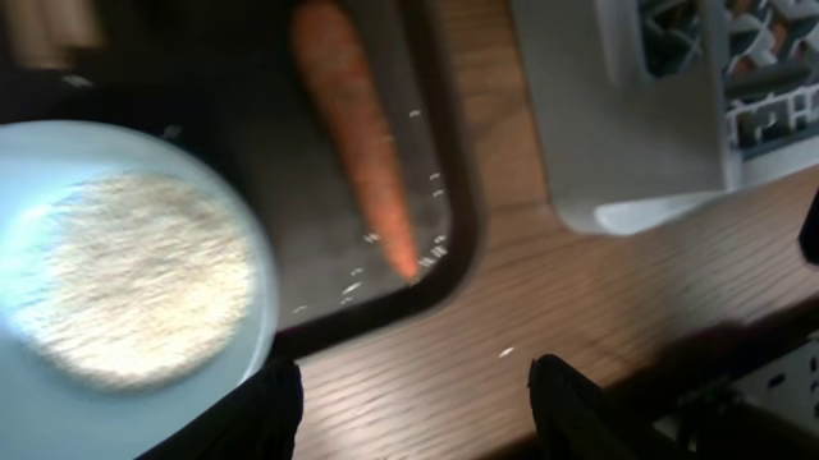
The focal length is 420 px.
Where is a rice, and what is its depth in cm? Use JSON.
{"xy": [135, 312], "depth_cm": 16.9}
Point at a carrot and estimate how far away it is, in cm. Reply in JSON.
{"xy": [330, 58], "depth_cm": 17.1}
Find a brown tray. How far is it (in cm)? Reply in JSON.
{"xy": [192, 76], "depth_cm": 17.9}
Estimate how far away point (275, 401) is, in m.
0.080
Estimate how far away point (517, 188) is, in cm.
23.4
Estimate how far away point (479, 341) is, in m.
0.238
